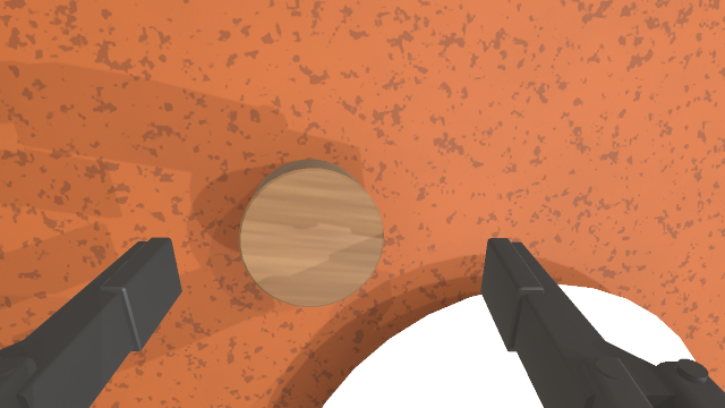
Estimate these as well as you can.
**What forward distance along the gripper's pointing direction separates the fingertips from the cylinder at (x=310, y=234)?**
0.8 inches

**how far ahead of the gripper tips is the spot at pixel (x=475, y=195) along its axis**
2.5 inches

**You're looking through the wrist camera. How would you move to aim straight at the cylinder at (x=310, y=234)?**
0.3 inches to the left; 0.0 inches up

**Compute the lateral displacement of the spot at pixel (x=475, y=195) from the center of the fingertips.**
2.5 inches to the right

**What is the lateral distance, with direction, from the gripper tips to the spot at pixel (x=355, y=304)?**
0.3 inches to the right

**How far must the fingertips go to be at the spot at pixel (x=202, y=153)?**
3.1 inches

